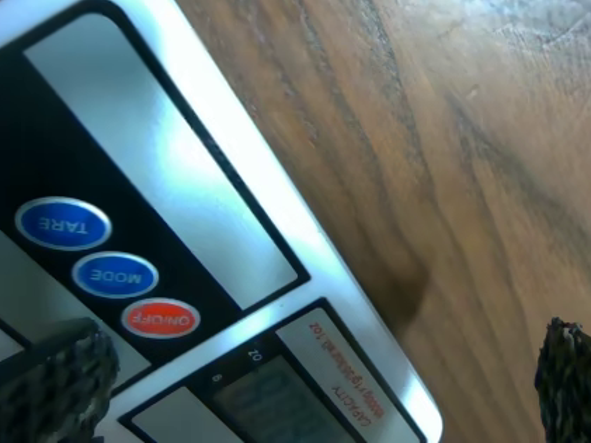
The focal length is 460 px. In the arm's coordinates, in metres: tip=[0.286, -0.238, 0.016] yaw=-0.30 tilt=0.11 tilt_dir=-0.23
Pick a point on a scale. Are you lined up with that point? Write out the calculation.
Scale: pixel (89, 195)
Going straight down, the gripper lands at: (320, 314)
Gap right in the picture ≈ -0.042 m
Gap up in the picture ≈ 0.035 m
Picture right, in the arm's axes = (cos(yaw), sin(yaw)) = (cos(-0.30), sin(-0.30)) = (0.955, -0.296)
Picture up, in the arm's axes = (-sin(yaw), cos(yaw)) = (0.296, 0.955)
Move = gap right × picture right + gap up × picture up = -0.042 × (0.955, -0.296) + 0.035 × (0.296, 0.955) = (-0.030, 0.046) m
Target = tip + move = (0.286, -0.238) + (-0.030, 0.046) = (0.256, -0.192) m
Distance to move = √((-0.030)² + 0.046²) = 0.055 m
Lined up (within 0.02 m)? 0.055 ≥ 0.02, so no
